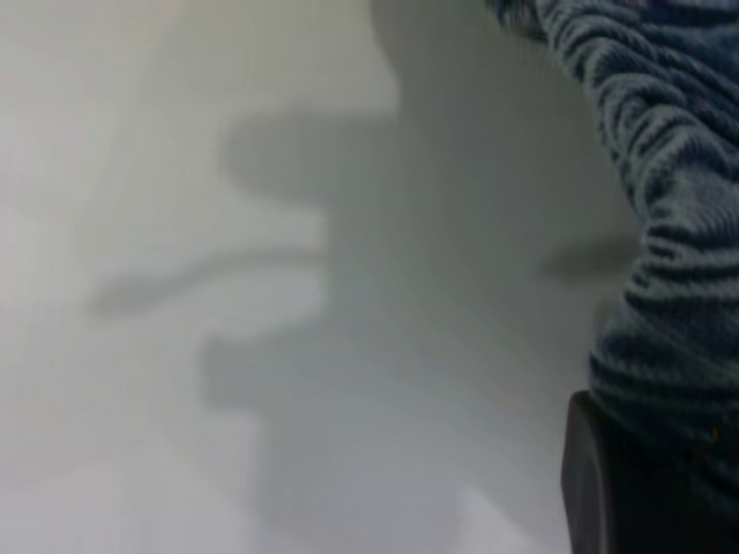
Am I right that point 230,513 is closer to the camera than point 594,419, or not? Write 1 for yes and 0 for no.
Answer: 0
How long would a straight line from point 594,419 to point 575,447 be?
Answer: Approx. 1.0 centimetres
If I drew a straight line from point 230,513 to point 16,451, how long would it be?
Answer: Approx. 7.0 centimetres
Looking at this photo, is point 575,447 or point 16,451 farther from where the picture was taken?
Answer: Point 16,451
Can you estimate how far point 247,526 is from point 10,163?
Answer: Approx. 13.7 centimetres
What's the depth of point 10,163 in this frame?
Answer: Approx. 21.7 centimetres
